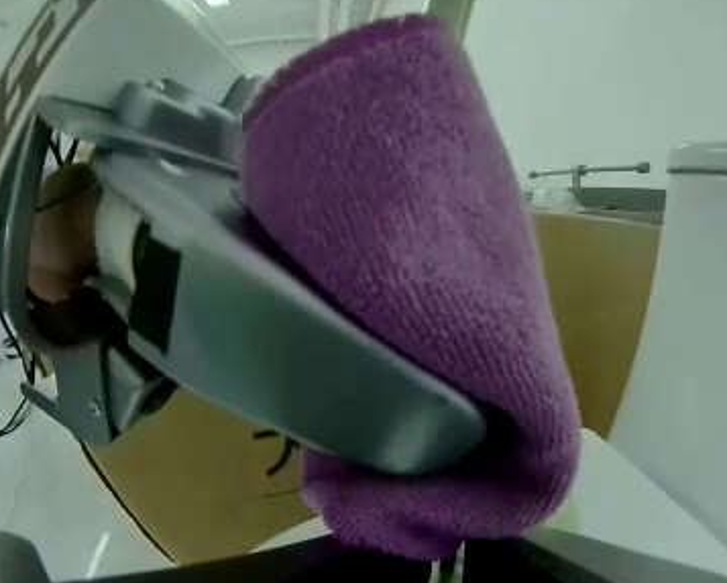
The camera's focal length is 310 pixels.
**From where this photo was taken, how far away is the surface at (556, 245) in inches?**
Roughly 12.2 in.

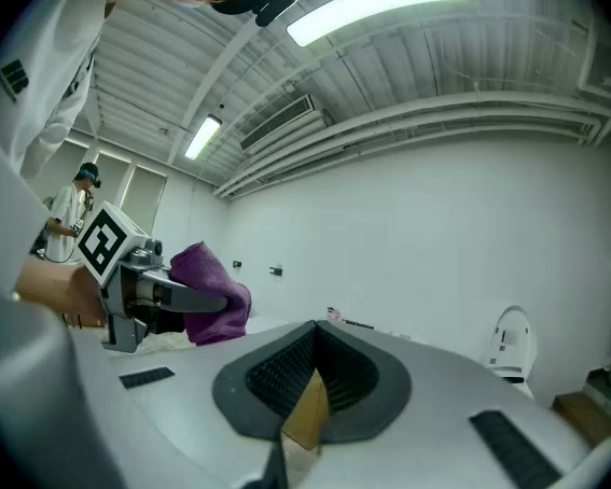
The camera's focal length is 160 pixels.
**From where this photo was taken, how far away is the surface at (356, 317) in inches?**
Roughly 56.1 in.

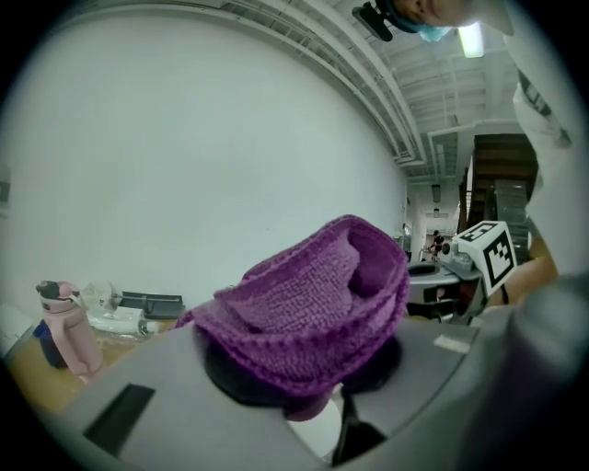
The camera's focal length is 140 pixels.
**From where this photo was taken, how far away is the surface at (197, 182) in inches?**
Roughly 20.1 in.

